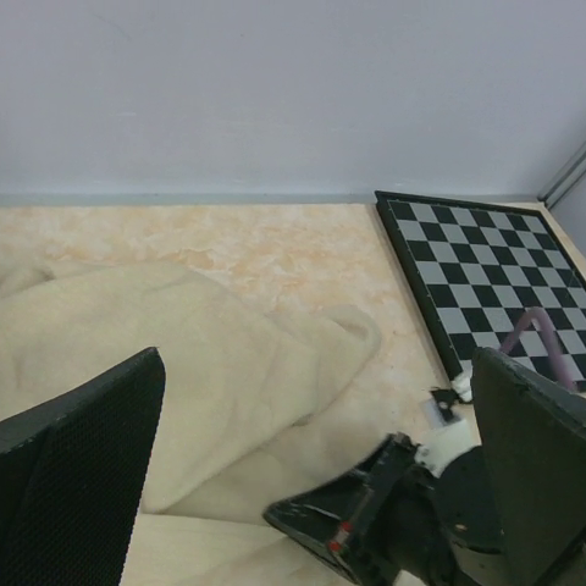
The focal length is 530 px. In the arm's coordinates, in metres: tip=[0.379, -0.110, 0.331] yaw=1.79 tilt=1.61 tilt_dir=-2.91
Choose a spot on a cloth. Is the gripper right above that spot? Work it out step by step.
Cloth: at (40, 324)
Where the gripper would land: below the image
Offset right in the image ≈ -0.148 m
Offset up in the image ≈ 0.201 m
Image right, in the arm's axes = (cos(yaw), sin(yaw)) = (cos(1.79), sin(1.79)) = (-0.217, 0.976)
Image up, in the arm's axes = (-sin(yaw), cos(yaw)) = (-0.976, -0.217)
Move = offset right × image right + offset up × image up = -0.148 × (-0.217, 0.976) + 0.201 × (-0.976, -0.217) = (-0.164, -0.188) m
Goal = tip + move = (0.379, -0.110) + (-0.164, -0.188) = (0.215, -0.298) m
Length of the move = √((-0.164)² + (-0.188)²) = 0.249 m
Lined up (within 0.02 m)? 0.249 ≥ 0.02, so no
